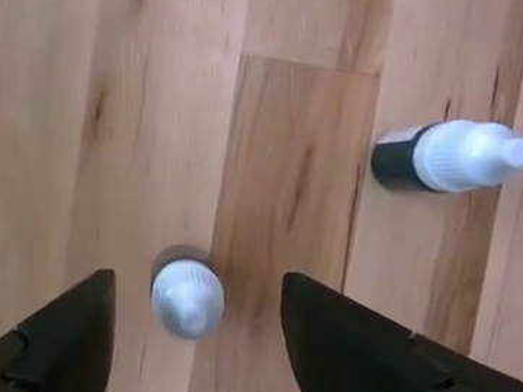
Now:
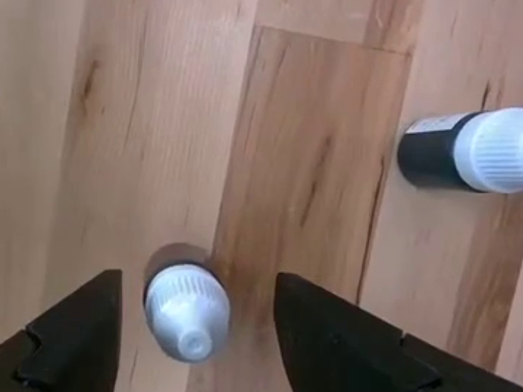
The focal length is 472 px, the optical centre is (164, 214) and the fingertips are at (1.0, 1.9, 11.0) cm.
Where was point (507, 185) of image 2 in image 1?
[457, 185]
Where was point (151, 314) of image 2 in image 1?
[157, 299]
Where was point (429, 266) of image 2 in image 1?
[404, 261]
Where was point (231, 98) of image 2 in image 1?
[223, 117]
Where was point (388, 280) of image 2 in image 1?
[368, 275]
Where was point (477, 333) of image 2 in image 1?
[451, 320]
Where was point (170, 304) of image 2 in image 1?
[173, 291]
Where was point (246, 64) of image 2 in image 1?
[235, 88]
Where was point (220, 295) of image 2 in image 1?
[216, 285]
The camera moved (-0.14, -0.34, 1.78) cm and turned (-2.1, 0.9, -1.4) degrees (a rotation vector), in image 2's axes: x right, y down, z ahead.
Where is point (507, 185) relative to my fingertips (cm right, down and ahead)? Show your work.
Same point in image 1: (457, 185)
Lens distortion: small
Without the rotation = (457, 185) rotated by (2.1, -0.9, 1.4) degrees = (448, 175)
Disparity in x = 448 - 507 = -59 px
Pixels from centre = 448 - 164 = 284 px
Depth = (focal length * move right - pixels from centre * move ahead) / disparity = (472 * (-0.14) - 284 * 1.78) / (-59) = (-66.08 - 505.52) / (-59) = -571.6 / (-59) = 9.7 cm
Right of the camera = (x - centre x) * depth / focal length = (507 - 164) * 9.7 / 472 = 7.0 cm
Down from the camera = (y - centre y) * depth / focal length = (185 - 214) * 9.7 / 472 = -0.6 cm
Offset = (right, down, depth) - fingertips = (7.0, -0.6, 9.7) - (1.0, 1.9, 11.0) = (6.0, -2.5, -1.3) cm
Between the fingers? no
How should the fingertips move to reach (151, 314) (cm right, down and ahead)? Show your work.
Same point in image 1: (157, 299)
Lens distortion: small
Without the rotation = (157, 299) rotated by (2.1, -0.9, 1.4) degrees = (148, 281)
Disparity in y = 281 - 314 = -33 px
Pixels from centre = 281 - 214 = 67 px
Depth = (focal length * move down - pixels from centre * move ahead) / disparity = (472 * (-0.34) - 67 * 1.78) / (-33) = (-160.48 - 119.26) / (-33) = -279.74 / (-33) = 8.5 cm
Right of the camera = (x - centre x) * depth / focal length = (151 - 164) * 8.5 / 472 = -0.2 cm
Down from the camera = (y - centre y) * depth / focal length = (314 - 214) * 8.5 / 472 = 1.8 cm
Offset = (right, down, depth) - fingertips = (-0.2, 1.8, 8.5) - (1.0, 1.9, 11.0) = (-1.2, -0.1, -2.5) cm
Between the fingers? yes
